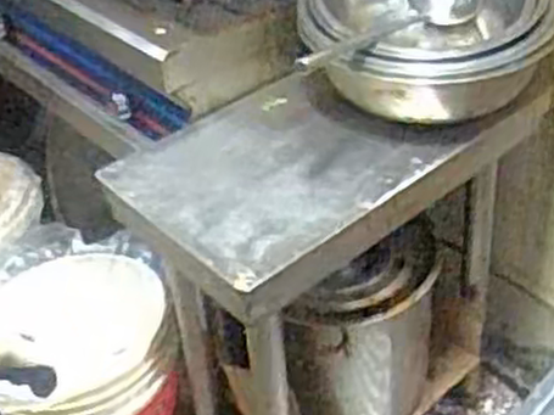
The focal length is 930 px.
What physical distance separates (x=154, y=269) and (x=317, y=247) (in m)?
0.52

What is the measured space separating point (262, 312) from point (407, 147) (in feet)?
1.01

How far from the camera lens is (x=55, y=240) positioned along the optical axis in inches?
61.87

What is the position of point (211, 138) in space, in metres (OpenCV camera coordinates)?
(-0.089, -0.095, 1.270)

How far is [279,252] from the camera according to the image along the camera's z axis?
3.509ft

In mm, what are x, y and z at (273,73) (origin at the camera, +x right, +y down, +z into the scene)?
(-5, -190, 1308)

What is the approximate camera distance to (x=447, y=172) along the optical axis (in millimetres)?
1194

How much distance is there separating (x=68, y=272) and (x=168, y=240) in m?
0.50

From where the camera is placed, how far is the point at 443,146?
1.22 meters

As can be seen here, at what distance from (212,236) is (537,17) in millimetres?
515

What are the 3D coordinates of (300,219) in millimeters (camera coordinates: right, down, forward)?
(28, 14, 1112)

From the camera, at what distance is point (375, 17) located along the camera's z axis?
4.467 feet

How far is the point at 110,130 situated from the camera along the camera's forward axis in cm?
148.3

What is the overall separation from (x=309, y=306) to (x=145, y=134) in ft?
1.18

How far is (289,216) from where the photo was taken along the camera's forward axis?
112.5cm

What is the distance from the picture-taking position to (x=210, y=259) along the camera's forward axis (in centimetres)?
107.8

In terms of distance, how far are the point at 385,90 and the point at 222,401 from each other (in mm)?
546

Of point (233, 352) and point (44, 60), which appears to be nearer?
point (233, 352)

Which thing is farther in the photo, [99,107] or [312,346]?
[99,107]

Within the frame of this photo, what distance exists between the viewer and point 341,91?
48.72 inches

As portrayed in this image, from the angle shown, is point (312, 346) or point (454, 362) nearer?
point (312, 346)
